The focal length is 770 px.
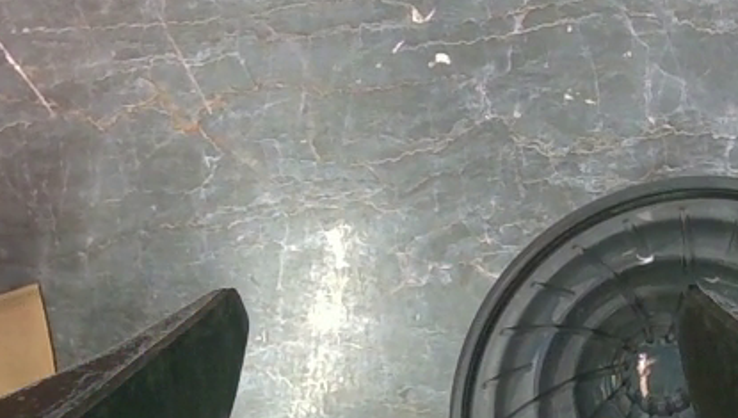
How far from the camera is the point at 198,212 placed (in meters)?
0.408

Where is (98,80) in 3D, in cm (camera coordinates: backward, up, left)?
(-42.6, 6.8, 14.0)

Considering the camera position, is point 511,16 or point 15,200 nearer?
point 511,16

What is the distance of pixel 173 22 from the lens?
416mm

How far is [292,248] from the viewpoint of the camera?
0.394 meters

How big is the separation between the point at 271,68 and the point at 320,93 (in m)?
0.030

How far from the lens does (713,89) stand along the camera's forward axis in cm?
34.2

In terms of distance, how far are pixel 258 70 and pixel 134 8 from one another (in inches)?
3.07

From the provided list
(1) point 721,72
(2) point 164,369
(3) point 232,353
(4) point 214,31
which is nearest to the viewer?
(2) point 164,369

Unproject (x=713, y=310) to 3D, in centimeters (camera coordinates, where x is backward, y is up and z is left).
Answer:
(-12.5, -1.7, -5.9)

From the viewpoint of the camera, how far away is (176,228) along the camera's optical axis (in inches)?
16.18

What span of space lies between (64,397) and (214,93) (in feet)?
1.064

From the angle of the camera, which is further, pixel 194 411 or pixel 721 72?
pixel 721 72

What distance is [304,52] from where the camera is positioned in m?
0.396

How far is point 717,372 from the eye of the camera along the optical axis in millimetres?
120

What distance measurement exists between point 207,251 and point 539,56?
0.638 ft

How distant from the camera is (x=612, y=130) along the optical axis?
354mm

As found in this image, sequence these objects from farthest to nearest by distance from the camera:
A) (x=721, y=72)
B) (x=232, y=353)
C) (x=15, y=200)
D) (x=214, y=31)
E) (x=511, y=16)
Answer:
(x=15, y=200) > (x=214, y=31) > (x=511, y=16) > (x=721, y=72) > (x=232, y=353)

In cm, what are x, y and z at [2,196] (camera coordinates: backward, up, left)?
(-43.9, 0.7, 19.4)

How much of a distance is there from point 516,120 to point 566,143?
2.7 cm

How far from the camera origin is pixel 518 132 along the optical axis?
366mm

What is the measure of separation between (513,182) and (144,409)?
27.9 centimetres

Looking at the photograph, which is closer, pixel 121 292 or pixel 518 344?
pixel 518 344
